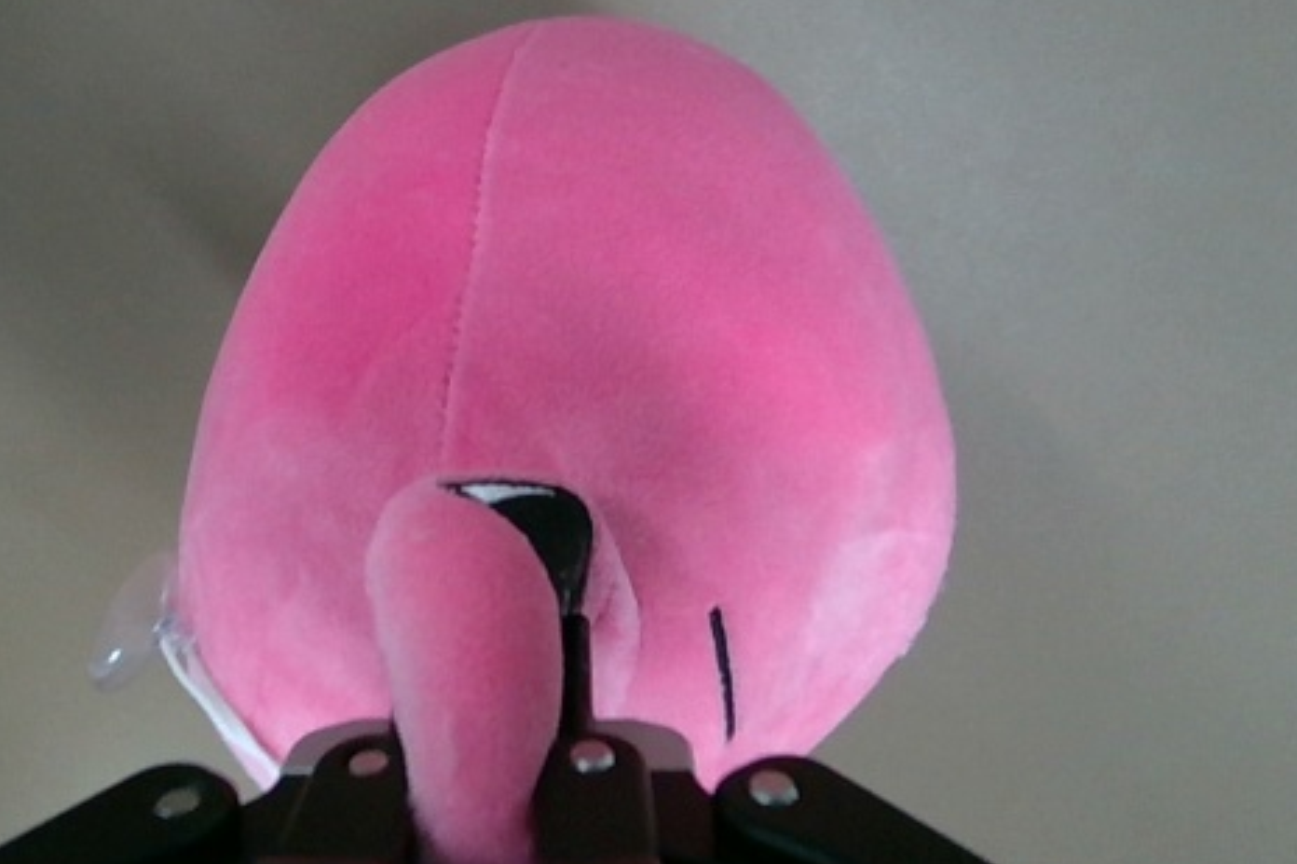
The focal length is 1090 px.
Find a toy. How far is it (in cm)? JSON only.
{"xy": [574, 281], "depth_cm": 19.9}
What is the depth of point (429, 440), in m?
0.198
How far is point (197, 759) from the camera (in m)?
0.525
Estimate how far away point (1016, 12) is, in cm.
41.1
